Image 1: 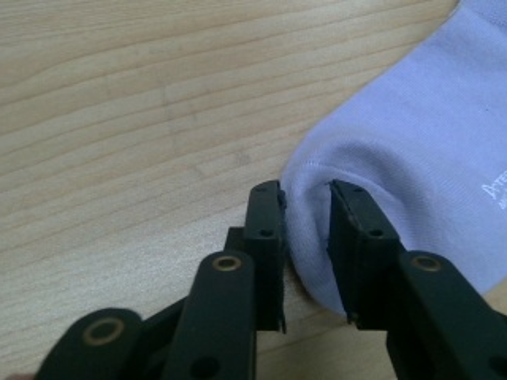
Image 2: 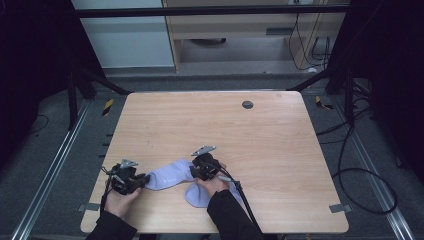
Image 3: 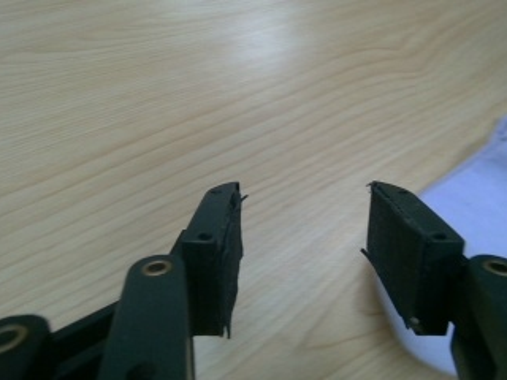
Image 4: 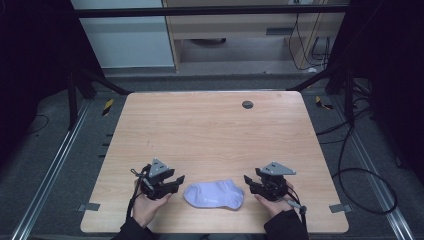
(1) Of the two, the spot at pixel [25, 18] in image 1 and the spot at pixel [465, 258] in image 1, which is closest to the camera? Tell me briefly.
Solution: The closer one is the spot at pixel [465, 258] in image 1.
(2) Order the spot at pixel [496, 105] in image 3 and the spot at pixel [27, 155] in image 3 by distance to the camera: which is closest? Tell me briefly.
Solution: Going with the spot at pixel [27, 155] in image 3.
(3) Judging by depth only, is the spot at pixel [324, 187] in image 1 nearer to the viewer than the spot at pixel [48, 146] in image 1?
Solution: Yes.
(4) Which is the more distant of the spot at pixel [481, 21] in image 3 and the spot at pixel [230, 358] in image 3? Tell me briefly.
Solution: The spot at pixel [481, 21] in image 3 is deeper.
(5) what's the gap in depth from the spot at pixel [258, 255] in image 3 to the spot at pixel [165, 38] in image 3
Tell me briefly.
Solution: Looks like 8.0 cm.
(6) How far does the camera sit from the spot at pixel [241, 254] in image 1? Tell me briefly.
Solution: Its depth is about 7.2 cm.
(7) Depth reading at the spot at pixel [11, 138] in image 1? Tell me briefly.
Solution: It's 12.0 cm away.
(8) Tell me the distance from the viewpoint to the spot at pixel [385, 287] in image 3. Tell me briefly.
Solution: It's roughly 9.4 cm from the lens.
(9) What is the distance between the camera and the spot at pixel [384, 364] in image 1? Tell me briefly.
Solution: About 10.1 cm.
